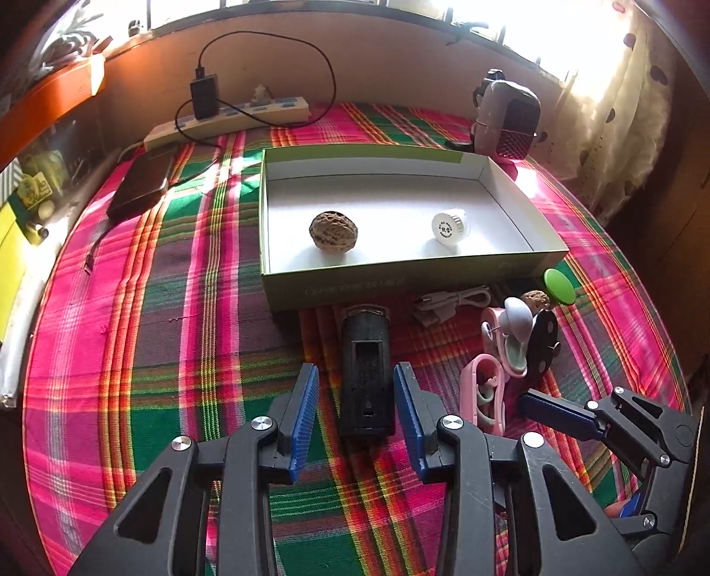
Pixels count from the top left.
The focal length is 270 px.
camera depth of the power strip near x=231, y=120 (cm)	29.4
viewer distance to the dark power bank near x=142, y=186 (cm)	20.4
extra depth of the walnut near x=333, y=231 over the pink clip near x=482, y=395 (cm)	3.4
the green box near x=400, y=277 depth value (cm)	15.4
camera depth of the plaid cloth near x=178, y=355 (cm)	13.4
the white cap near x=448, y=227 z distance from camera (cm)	19.1
